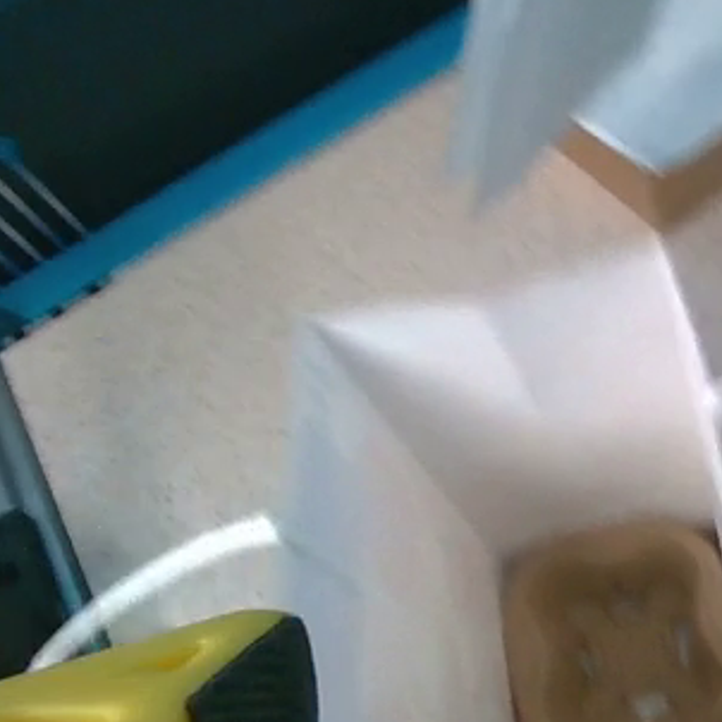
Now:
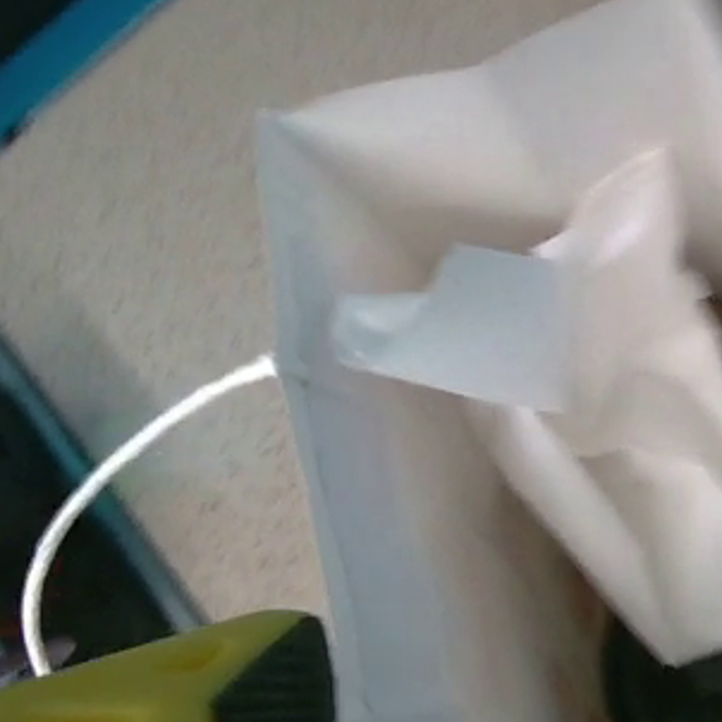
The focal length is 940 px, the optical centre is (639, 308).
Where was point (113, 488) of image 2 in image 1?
[110, 632]
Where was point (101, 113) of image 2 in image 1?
[176, 280]
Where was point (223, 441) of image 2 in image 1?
[218, 597]
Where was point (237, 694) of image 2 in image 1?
on the gripper
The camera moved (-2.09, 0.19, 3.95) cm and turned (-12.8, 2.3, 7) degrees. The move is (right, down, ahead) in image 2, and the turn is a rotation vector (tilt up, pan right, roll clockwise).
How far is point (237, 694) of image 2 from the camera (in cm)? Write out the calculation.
Match in image 1: it moves with the camera, so can't triangulate
Depth ~ 7.4 cm
